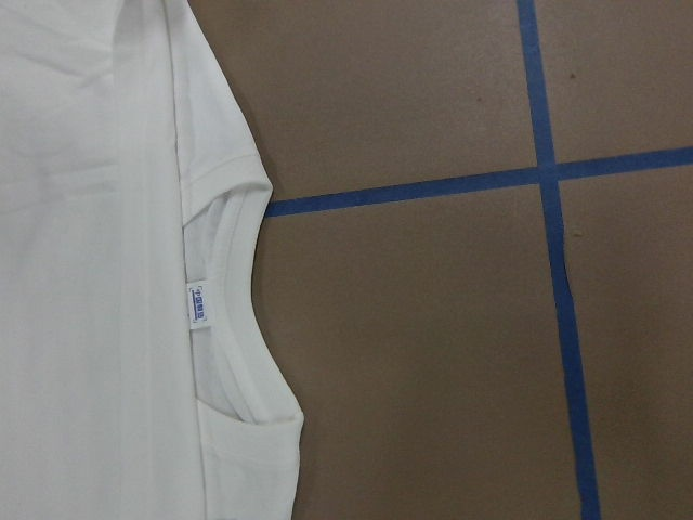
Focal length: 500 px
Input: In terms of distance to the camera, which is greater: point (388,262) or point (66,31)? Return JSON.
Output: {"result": "point (66,31)"}
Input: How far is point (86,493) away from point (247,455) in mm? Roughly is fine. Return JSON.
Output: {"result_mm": 114}
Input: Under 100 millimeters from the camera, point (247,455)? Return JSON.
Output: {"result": false}
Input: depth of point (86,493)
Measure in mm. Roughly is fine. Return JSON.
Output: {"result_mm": 317}
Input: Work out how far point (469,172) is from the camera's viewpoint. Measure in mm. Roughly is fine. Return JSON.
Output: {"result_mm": 301}
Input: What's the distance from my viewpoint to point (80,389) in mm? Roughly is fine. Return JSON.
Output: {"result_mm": 327}
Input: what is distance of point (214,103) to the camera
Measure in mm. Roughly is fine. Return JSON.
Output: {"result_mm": 339}
